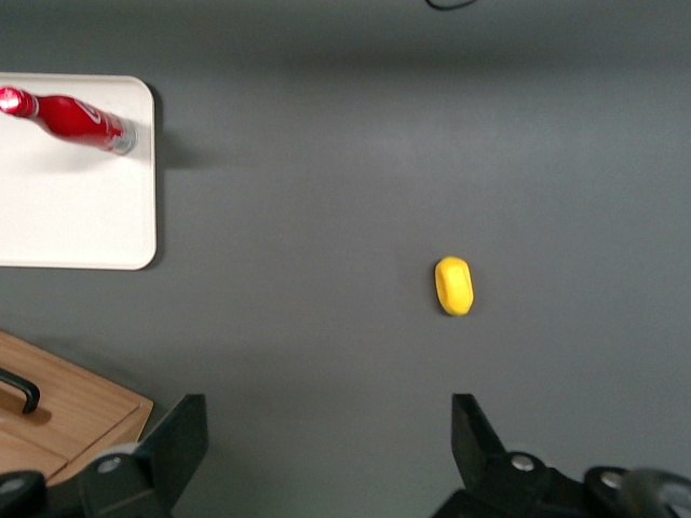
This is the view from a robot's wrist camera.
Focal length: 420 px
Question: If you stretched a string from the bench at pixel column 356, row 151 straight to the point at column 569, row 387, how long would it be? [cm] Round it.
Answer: About 47 centimetres, straight-line.

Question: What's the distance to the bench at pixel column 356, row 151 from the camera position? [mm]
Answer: Looks like 584 millimetres.

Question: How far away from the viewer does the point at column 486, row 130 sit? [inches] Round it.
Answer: About 23 inches.

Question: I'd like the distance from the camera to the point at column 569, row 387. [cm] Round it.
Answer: 62 centimetres.

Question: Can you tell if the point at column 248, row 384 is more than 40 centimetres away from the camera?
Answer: yes

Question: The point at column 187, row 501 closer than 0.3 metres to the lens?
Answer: no

